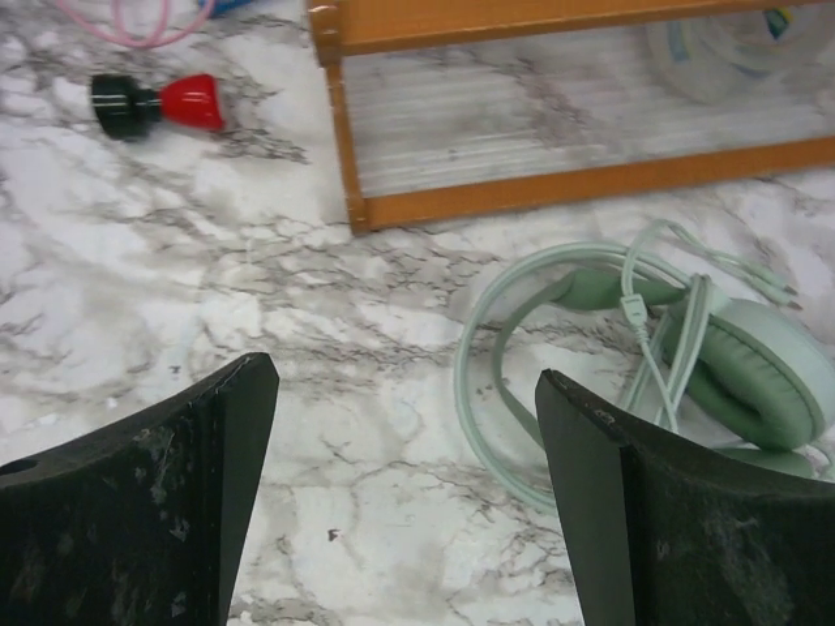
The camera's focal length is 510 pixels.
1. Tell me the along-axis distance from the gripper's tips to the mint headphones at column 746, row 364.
8.5 centimetres
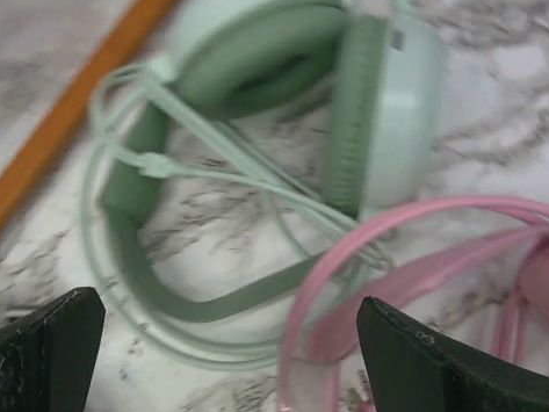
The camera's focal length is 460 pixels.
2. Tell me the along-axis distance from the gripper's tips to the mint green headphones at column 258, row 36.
13.6 centimetres
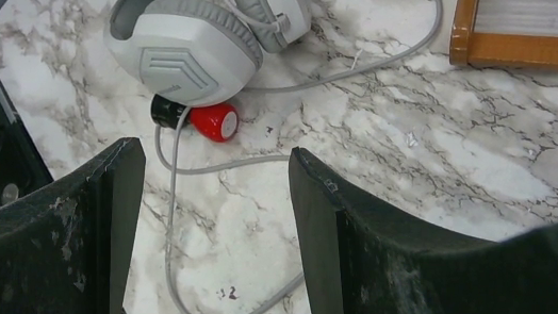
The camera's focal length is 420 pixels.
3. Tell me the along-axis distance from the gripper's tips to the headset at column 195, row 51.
13.7 centimetres
